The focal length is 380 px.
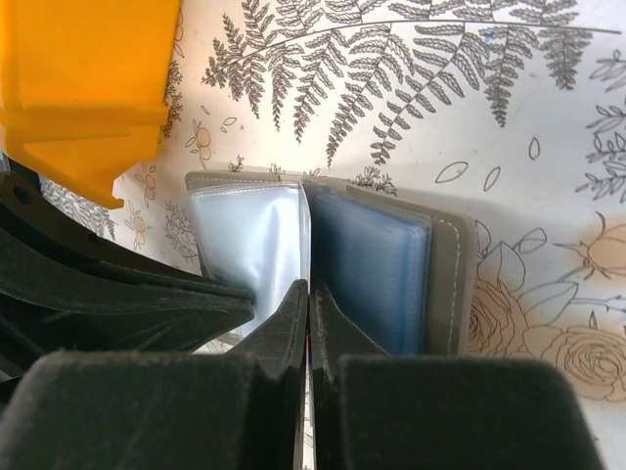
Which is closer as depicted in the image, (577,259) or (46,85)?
(577,259)

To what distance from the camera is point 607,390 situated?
12.4 cm

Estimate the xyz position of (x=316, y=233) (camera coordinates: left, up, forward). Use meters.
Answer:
(-0.001, 0.002, 0.168)

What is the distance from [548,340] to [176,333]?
155 millimetres

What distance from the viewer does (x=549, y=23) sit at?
108mm

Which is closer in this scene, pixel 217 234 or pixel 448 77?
pixel 448 77

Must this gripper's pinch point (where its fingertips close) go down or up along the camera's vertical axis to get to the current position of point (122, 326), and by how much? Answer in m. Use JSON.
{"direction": "down", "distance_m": 0.019}

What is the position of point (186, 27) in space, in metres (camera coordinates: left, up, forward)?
(0.063, 0.104, 0.188)

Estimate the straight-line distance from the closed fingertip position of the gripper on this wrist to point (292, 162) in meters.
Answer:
0.06

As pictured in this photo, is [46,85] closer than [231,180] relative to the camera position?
Yes

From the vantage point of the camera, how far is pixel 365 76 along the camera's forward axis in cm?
14.3

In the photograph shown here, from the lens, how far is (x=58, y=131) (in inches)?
6.45

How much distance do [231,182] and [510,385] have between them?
0.18m

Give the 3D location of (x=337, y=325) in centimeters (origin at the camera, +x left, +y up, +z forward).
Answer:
(-0.6, -2.2, 9.8)

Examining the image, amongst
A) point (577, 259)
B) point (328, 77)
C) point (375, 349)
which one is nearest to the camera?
point (375, 349)

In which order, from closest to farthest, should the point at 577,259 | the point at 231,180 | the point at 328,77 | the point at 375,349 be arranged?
1. the point at 375,349
2. the point at 577,259
3. the point at 328,77
4. the point at 231,180

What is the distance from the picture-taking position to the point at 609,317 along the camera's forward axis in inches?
4.65

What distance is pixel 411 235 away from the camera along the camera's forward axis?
0.12 meters

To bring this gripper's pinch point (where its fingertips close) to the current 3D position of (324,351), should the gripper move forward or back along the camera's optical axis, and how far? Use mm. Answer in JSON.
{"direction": "back", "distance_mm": 68}

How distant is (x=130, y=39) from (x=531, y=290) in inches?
7.73

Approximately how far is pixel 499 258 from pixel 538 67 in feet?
0.20

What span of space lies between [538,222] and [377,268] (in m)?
0.05

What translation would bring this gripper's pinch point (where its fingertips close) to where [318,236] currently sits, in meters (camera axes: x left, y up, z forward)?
(-0.004, 0.021, 0.017)

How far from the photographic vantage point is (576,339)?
0.12 meters

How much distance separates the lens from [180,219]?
232 millimetres

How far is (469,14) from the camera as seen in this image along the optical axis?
118 millimetres

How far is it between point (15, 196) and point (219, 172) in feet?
0.28
